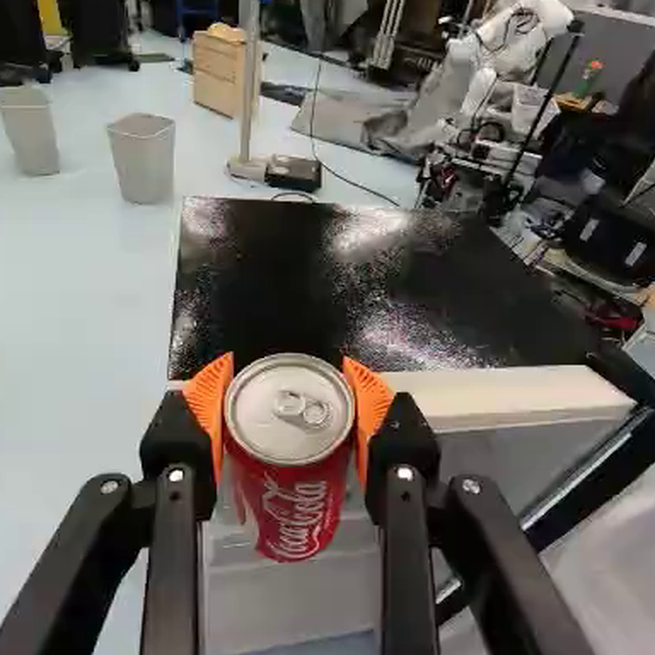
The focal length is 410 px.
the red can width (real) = 48 millimetres.
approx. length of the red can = 102 millimetres.
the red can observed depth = 175 millimetres.
